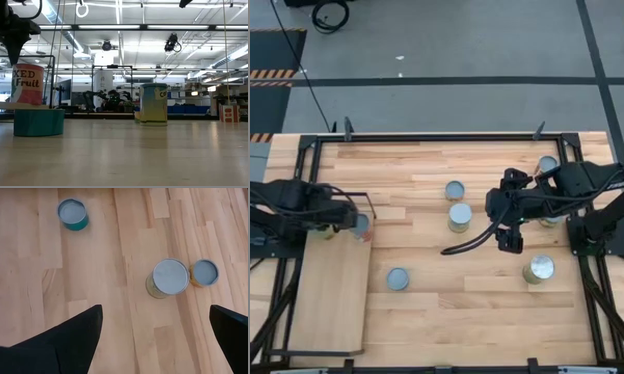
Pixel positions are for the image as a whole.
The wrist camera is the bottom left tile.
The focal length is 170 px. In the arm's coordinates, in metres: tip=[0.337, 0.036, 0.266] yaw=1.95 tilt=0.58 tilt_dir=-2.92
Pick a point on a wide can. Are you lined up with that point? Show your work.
Wide can: at (169, 278)
Where the gripper would land: (134, 317)
Gap right in the picture ≈ 0.059 m
Gap up in the picture ≈ 0.069 m
Picture right, in the arm's axes = (cos(yaw), sin(yaw)) = (cos(1.95), sin(1.95)) = (-0.370, 0.929)
Picture up, in the arm's axes = (-sin(yaw), cos(yaw)) = (-0.929, -0.370)
Move = gap right × picture right + gap up × picture up = 0.059 × (-0.370, 0.929) + 0.069 × (-0.929, -0.370) = (-0.086, 0.029) m
New position = tip + move = (0.337, 0.036) + (-0.086, 0.029) = (0.251, 0.065) m
Length of the move = √((-0.086)² + 0.029²) = 0.091 m
Lined up (within 0.02 m)? 0.091 ≥ 0.02, so no
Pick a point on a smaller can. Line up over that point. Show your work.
Smaller can: at (204, 273)
Where the gripper would land: (134, 317)
Gap right in the picture ≈ 0.163 m
Gap up in the picture ≈ 0.102 m
Picture right, in the arm's axes = (cos(yaw), sin(yaw)) = (cos(1.95), sin(1.95)) = (-0.370, 0.929)
Picture up, in the arm's axes = (-sin(yaw), cos(yaw)) = (-0.929, -0.370)
Move = gap right × picture right + gap up × picture up = 0.163 × (-0.370, 0.929) + 0.102 × (-0.929, -0.370) = (-0.155, 0.114) m
New position = tip + move = (0.337, 0.036) + (-0.155, 0.114) = (0.182, 0.150) m
Length of the move = √((-0.155)² + 0.114²) = 0.192 m
Lined up already (within 0.02 m)? 0.192 ≥ 0.02, so no
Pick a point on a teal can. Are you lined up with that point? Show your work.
Teal can: at (72, 213)
Where the gripper would land: (134, 317)
Gap right in the picture ≈ -0.146 m
Gap up in the picture ≈ 0.227 m
Picture right, in the arm's axes = (cos(yaw), sin(yaw)) = (cos(1.95), sin(1.95)) = (-0.370, 0.929)
Picture up, in the arm's axes = (-sin(yaw), cos(yaw)) = (-0.929, -0.370)
Move = gap right × picture right + gap up × picture up = -0.146 × (-0.370, 0.929) + 0.227 × (-0.929, -0.370) = (-0.157, -0.220) m
New position = tip + move = (0.337, 0.036) + (-0.157, -0.220) = (0.180, -0.184) m
Length of the move = √((-0.157)² + (-0.220)²) = 0.270 m
Lined up (within 0.02 m)? 0.270 ≥ 0.02, so no
